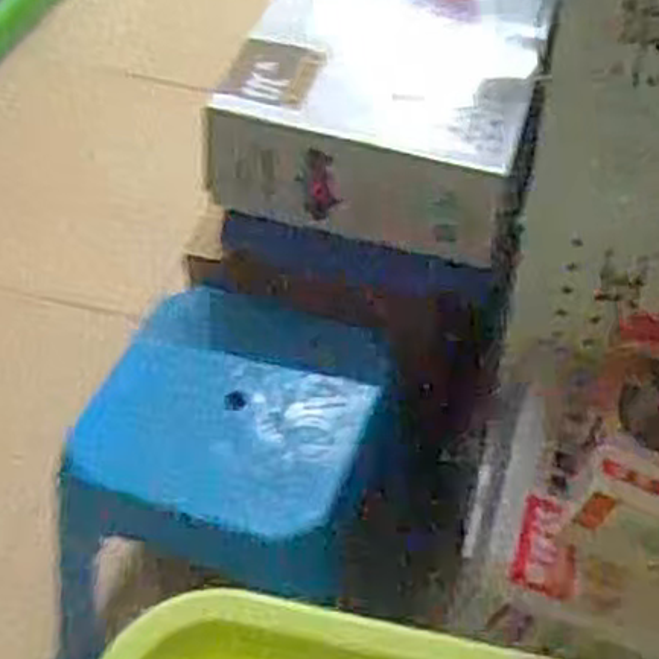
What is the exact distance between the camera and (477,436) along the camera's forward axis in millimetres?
1163

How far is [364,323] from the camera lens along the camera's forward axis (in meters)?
1.175

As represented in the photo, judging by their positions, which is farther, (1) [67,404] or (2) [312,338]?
(1) [67,404]

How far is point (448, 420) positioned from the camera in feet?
3.849

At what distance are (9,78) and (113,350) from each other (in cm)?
56.8

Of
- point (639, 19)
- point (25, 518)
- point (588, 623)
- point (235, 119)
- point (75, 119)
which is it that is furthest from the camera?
point (75, 119)

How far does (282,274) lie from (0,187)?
92.2 centimetres

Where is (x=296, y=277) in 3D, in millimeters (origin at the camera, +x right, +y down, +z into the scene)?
(-35, -57, 1180)

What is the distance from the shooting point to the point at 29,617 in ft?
5.151

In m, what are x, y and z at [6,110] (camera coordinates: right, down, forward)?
(-0.586, -0.402, 2.004)

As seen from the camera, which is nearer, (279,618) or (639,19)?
(279,618)

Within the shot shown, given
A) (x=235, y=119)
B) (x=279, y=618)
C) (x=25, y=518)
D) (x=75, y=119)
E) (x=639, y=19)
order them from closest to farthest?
(x=279, y=618) → (x=639, y=19) → (x=235, y=119) → (x=25, y=518) → (x=75, y=119)

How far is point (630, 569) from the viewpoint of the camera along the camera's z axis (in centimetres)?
99.4

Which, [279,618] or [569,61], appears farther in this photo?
[569,61]

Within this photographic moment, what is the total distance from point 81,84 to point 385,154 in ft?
4.034

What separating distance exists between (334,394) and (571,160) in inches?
14.35

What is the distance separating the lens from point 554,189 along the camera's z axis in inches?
39.16

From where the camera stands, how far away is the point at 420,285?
1.149 metres

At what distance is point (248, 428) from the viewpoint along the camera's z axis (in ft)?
3.723

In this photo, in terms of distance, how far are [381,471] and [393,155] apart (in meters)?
0.333

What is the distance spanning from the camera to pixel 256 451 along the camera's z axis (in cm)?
112.4

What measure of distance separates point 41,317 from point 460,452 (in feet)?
3.069

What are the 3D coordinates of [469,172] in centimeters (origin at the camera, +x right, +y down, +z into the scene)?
(14.2, -15.8, 108.0)
